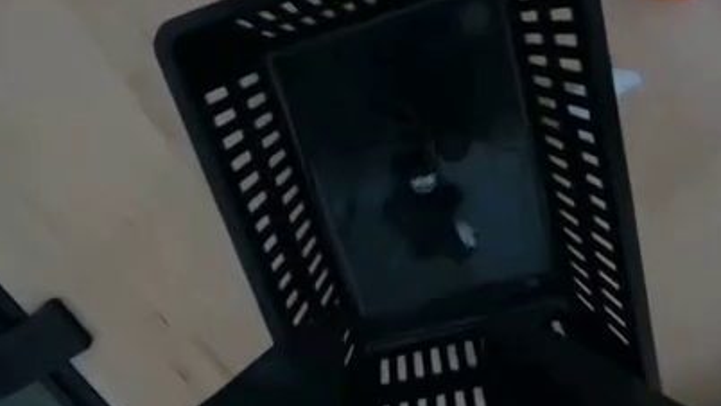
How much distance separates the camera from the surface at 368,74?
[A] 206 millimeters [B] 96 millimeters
A
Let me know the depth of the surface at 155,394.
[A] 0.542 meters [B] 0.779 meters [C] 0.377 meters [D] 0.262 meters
D
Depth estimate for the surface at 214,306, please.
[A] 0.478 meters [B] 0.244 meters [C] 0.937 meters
B
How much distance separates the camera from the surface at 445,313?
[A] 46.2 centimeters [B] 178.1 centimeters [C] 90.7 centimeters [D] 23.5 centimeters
D
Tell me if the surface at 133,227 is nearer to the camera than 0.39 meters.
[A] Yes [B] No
A
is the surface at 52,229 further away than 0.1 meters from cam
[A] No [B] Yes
B
